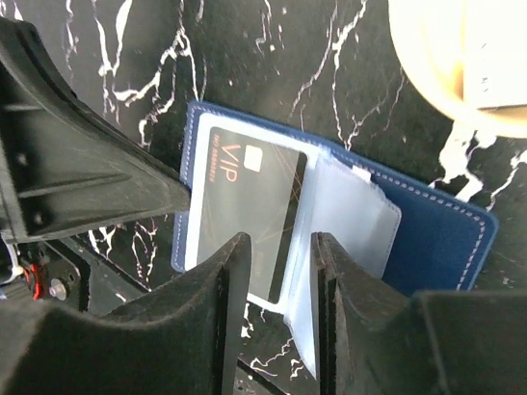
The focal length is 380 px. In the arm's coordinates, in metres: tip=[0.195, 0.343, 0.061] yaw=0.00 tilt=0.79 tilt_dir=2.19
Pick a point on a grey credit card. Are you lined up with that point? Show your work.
Grey credit card: at (253, 175)
Spot straight below the gripper: (318, 215)
Offset right in the image: about -0.036 m
Offset up in the image: about 0.015 m
Image right, in the arm's axes = (cos(yaw), sin(yaw)) = (cos(0.00), sin(0.00)) = (1.000, 0.000)
Image up, in the arm's axes = (-sin(yaw), cos(yaw)) = (0.000, 1.000)
Move = offset right * image right + offset up * image up = -0.036 * (1.000, 0.000) + 0.015 * (0.000, 1.000) = (-0.036, 0.015) m
Goal = tip + move = (0.195, 0.343) + (-0.036, 0.015) = (0.159, 0.358) m
Length of the move = sqrt((-0.036)^2 + 0.015^2) = 0.039 m
Lined up (within 0.02 m)? 0.039 >= 0.02, so no
